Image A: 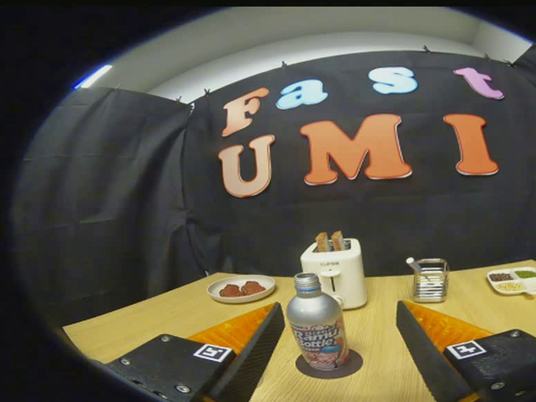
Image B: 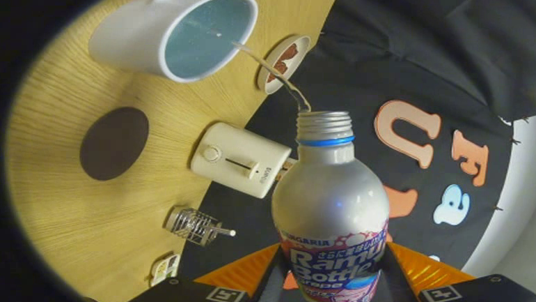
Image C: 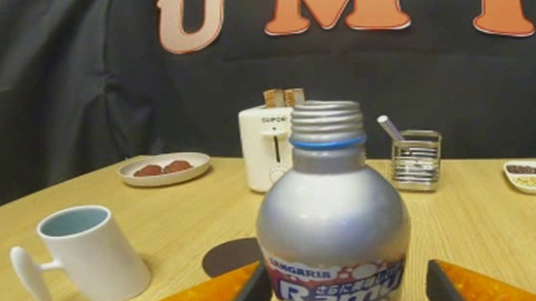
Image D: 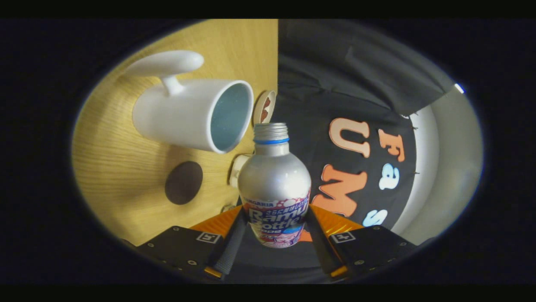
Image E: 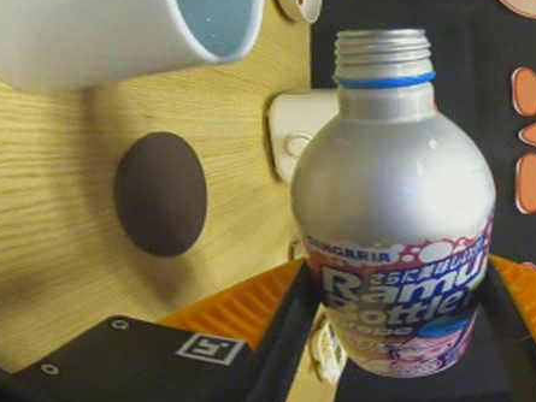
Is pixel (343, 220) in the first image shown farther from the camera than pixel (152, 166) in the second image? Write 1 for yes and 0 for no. 1
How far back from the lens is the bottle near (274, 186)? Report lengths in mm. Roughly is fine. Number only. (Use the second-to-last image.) 95
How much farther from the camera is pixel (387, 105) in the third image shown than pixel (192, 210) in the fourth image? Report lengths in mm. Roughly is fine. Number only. 471
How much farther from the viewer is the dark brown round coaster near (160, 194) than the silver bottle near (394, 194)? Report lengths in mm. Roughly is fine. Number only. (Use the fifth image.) 171
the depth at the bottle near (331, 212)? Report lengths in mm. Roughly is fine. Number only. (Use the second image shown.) 95
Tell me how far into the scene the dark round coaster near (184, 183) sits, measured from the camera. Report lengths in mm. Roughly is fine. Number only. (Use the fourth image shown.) 216
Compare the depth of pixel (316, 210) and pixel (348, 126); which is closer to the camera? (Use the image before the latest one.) pixel (316, 210)
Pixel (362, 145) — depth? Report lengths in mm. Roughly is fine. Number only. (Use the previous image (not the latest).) 695
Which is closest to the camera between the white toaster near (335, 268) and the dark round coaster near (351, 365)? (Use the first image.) dark round coaster
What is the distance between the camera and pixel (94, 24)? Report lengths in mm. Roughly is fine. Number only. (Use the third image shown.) 878
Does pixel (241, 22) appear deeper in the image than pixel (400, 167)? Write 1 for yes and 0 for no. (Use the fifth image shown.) 1
